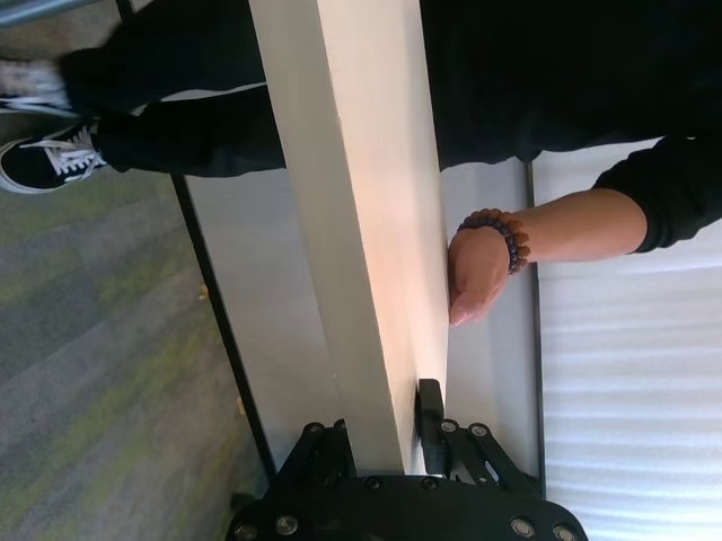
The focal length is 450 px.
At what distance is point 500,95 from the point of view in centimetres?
57.3

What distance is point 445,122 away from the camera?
61.3 cm

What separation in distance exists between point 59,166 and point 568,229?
0.866 meters

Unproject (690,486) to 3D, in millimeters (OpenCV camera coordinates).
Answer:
(1005, 647, 1352)

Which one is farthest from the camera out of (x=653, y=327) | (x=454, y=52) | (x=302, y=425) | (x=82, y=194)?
(x=302, y=425)

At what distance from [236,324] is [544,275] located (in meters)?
0.895

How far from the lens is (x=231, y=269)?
1.272 metres

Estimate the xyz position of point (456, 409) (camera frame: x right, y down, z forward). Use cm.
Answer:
(28.9, 41.9, 138.4)

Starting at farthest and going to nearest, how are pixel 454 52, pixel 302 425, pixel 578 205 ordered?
pixel 302 425 > pixel 454 52 > pixel 578 205

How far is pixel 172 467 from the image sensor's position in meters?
1.104

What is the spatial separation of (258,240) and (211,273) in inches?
7.15

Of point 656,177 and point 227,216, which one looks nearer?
point 656,177

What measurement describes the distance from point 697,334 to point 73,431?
4.936ft

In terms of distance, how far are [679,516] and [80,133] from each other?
1946 mm

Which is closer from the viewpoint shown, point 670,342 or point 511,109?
point 511,109

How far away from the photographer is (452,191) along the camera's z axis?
1.154 m

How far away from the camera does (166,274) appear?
112.5 cm

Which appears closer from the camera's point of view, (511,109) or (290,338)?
(511,109)

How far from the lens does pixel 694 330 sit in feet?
3.884

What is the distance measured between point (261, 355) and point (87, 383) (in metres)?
0.543

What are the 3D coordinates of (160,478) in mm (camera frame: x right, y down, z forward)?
(-489, 490, 1063)

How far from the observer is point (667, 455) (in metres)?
1.327

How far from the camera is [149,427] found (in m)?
1.039
